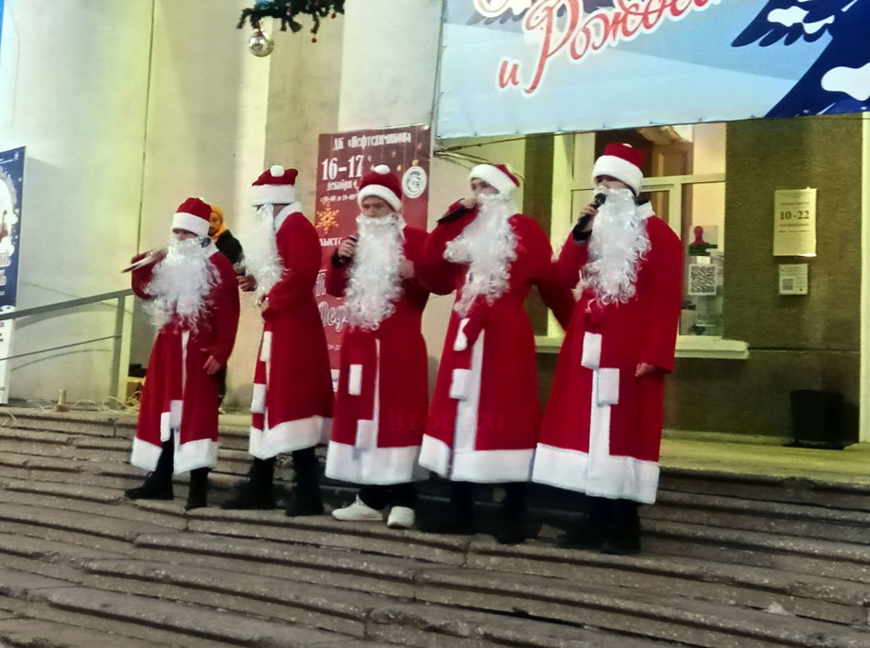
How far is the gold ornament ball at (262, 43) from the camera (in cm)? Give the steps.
Opposite edges: (260, 30), (260, 57)
True span ≈ 21.0 cm
Apparent span = 57 - 30 = 27 px
Focal length ≈ 990 px
Distance = focal length · true span / apparent span = 990 · 21.0 / 27 = 770.0 cm
